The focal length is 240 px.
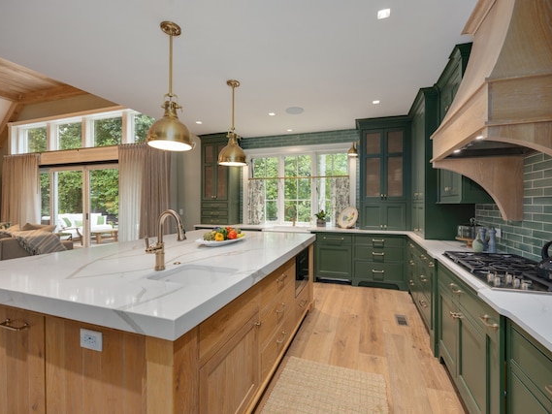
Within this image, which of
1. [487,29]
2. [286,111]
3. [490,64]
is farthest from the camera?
[286,111]

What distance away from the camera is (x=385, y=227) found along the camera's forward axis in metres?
3.80

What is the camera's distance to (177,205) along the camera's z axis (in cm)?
541

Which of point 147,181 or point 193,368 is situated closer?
point 193,368

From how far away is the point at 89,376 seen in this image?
3.40 feet

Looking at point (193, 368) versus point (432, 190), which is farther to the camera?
point (432, 190)

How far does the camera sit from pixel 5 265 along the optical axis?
154 centimetres

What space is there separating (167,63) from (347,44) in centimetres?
173

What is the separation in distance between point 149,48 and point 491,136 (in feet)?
8.65

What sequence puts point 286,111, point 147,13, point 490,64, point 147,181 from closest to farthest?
point 490,64 → point 147,13 → point 286,111 → point 147,181

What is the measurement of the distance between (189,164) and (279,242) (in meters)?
3.76

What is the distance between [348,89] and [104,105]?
5764 millimetres

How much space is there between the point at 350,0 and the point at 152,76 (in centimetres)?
214

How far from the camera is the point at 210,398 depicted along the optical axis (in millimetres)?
1052

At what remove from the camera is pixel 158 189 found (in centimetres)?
510

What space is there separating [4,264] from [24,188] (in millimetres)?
6857

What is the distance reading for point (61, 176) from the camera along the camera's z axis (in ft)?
21.2

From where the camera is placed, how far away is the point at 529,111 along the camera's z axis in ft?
3.38

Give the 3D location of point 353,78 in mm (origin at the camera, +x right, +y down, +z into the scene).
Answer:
(852, -1398, 2606)

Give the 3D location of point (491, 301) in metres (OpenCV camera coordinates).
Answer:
(0.97, 0.42, 1.04)

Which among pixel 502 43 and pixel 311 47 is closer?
pixel 502 43

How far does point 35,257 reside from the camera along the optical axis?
1750 millimetres

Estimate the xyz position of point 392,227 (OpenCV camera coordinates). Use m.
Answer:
(1.85, 0.32, 3.76)
